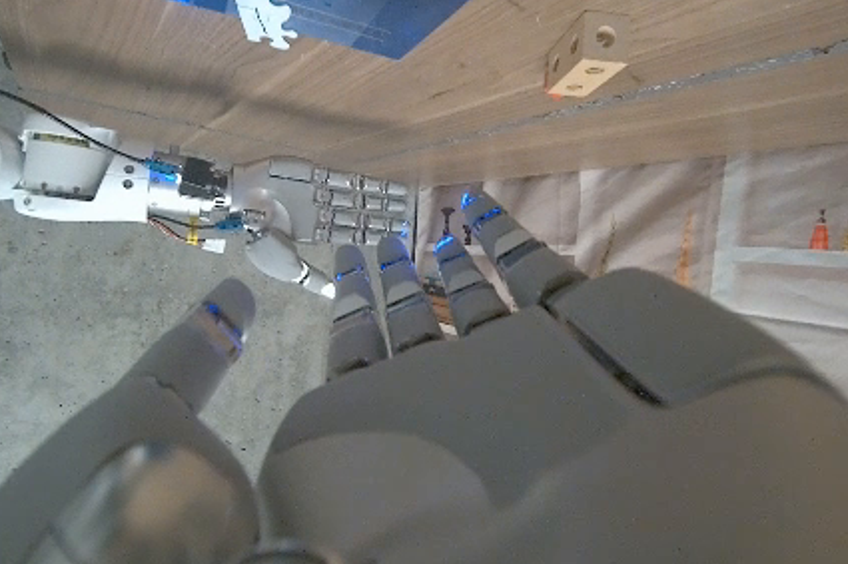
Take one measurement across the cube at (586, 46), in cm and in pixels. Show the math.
True size ~ 5.7 cm
Endpoints: (583, 96), (589, 11)
Apparent size = sqrt((589 - 583)**2 + (96 - 11)**2) = 85 px
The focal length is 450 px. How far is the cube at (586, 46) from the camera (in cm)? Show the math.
Distance = focal length * true size / apparent size = 450 * 5.7 / 85 = 30.2 cm
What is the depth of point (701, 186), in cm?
57.9
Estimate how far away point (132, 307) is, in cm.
82.1
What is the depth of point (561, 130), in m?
0.524
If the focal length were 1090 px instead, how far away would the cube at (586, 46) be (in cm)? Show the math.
Distance = focal length * true size / apparent size = 1090 * 5.7 / 85 = 73.1 cm
